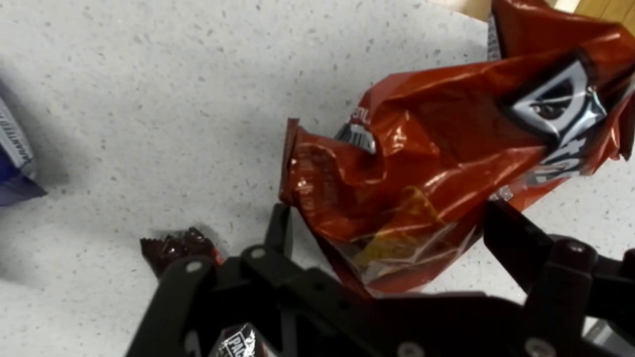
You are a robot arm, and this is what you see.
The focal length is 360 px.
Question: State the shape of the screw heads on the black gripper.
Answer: Round

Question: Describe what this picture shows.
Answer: A black gripper is at a shiny reddish-brown crinkled bag on a light speckled surface, with a smaller dark wrapper and part of a purple package nearby.

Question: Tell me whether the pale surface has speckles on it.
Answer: Yes, the pale surface is speckled.

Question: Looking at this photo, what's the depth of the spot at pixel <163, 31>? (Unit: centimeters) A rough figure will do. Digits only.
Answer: 16

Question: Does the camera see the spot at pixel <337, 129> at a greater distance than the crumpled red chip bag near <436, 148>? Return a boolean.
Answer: True

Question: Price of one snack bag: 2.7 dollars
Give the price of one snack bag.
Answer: 2.7 dollars

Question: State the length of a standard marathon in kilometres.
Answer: About 42.2 kilometres

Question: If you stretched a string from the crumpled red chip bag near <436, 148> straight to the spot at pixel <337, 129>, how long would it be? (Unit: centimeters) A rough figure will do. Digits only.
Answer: 6

